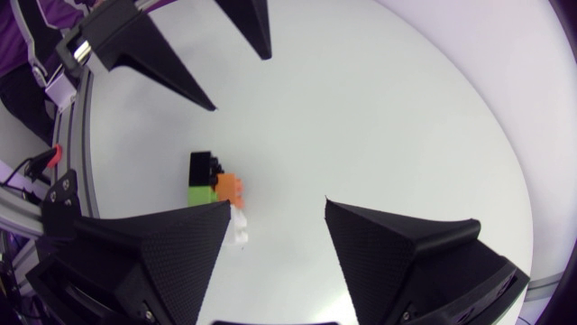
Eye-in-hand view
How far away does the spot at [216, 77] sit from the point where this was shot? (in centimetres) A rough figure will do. 29 centimetres.
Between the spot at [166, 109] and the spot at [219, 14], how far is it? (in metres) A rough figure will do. 0.28 metres.
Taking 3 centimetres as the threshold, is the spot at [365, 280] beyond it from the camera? Yes.
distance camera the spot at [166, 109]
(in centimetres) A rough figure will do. 26 centimetres.
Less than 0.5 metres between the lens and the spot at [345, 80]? Yes.
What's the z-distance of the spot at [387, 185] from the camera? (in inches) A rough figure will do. 9 inches.
